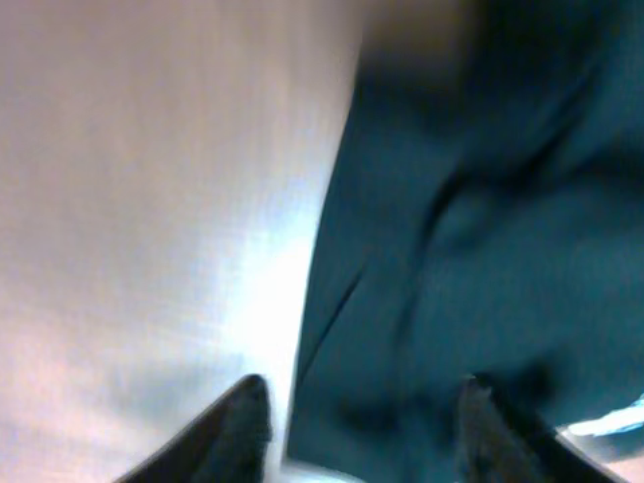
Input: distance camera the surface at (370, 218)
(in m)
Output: From the viewpoint of this photo, the surface at (370, 218) is 0.183m away.
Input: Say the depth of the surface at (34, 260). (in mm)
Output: The range from the camera to the surface at (34, 260) is 214mm.
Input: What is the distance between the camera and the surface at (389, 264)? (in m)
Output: The surface at (389, 264) appears at a camera distance of 0.186m.
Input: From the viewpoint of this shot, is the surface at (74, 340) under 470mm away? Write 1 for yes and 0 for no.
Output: 1
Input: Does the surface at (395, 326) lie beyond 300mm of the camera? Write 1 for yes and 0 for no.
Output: 0
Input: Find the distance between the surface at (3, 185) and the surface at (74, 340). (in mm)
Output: The vector from the surface at (3, 185) to the surface at (74, 340) has a length of 77mm.
